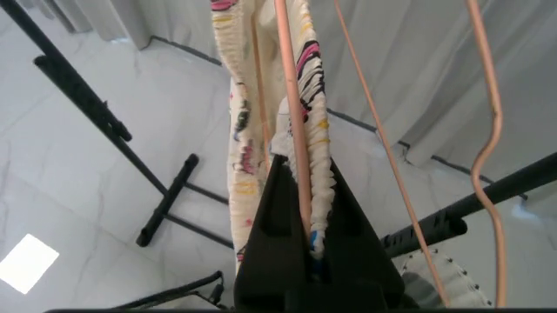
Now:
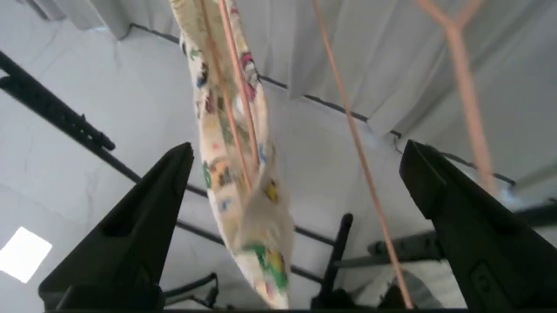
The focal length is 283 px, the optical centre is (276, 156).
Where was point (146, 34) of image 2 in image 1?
[166, 45]
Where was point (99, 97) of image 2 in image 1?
[117, 102]
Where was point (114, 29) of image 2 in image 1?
[136, 40]
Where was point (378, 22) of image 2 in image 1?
[387, 31]
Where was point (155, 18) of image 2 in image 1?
[175, 31]
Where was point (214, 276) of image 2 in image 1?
[220, 274]
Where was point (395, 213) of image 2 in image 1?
[404, 223]
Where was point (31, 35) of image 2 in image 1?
[60, 44]
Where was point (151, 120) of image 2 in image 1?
[166, 125]
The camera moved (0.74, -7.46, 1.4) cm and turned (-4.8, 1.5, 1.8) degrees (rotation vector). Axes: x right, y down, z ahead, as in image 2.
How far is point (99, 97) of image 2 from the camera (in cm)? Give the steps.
Match in image 1: (117, 102)
Lens distortion: small
With the camera's turn undone = (117, 102) rotated by (4.8, -1.5, -1.8) degrees = (102, 81)
Shift in y = 81 - 97 = -16 px
Pixels from centre = 81 - 156 = -75 px
Depth = (focal length * move down - pixels from centre * move ahead) / shift = (283 * (-7.46) - (-75) * 1.4) / (-16) = (-2111.18 - (-105)) / (-16) = -2006.18 / (-16) = 125.4 cm
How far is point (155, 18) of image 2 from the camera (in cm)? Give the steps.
Match in image 1: (175, 31)
Lens distortion: small
With the camera's turn undone = (175, 31) rotated by (4.8, -1.5, -1.8) degrees = (158, 4)
Shift in y = 4 - 18 = -14 px
Pixels from centre = 4 - 156 = -152 px
Depth = (focal length * move down - pixels from centre * move ahead) / shift = (283 * (-7.46) - (-152) * 1.4) / (-14) = (-2111.18 - (-212.8)) / (-14) = -1898.38 / (-14) = 135.6 cm
